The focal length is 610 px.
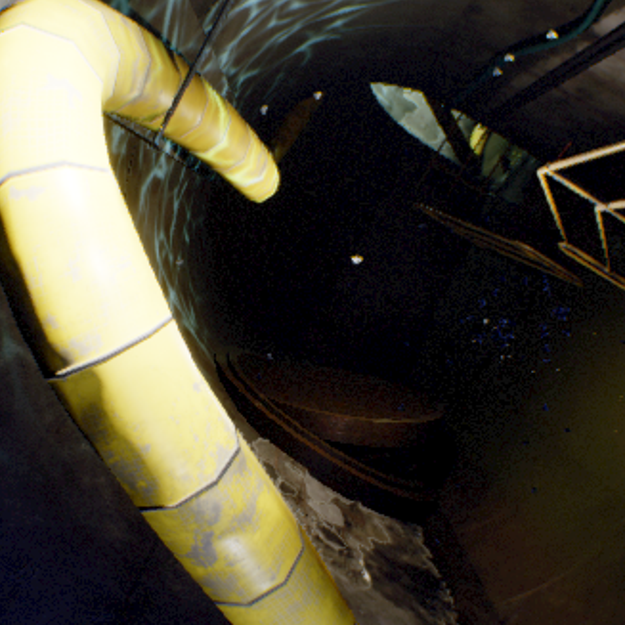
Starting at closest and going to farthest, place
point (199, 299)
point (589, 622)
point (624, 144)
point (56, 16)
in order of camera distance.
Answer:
point (56, 16)
point (624, 144)
point (589, 622)
point (199, 299)

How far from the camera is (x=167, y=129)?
11.8ft

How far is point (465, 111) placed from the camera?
9.37m

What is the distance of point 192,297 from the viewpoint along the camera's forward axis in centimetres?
722

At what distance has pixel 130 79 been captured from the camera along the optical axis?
2.63m

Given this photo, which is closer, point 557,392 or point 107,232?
point 107,232

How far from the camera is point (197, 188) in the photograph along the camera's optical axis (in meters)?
7.56

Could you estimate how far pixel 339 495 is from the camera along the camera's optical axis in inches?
231

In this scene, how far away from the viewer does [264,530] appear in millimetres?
1956

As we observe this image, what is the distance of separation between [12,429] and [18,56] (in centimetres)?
177

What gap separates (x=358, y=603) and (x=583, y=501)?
2497 millimetres

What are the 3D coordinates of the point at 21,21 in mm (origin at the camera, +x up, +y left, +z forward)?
(872, 892, 1861)

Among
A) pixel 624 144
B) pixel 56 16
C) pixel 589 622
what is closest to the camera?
pixel 56 16

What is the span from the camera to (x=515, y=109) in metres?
8.12

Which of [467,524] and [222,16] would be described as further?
[467,524]

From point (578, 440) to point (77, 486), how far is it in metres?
5.15

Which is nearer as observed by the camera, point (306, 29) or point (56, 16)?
point (56, 16)

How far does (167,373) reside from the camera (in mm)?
1710

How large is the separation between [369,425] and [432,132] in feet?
43.4

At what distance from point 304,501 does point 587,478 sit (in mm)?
2568

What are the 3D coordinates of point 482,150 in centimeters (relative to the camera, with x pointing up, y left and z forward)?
(424, -441, 1782)

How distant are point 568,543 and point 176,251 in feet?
15.5

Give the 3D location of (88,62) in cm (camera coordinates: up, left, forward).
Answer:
(79, 73, 198)
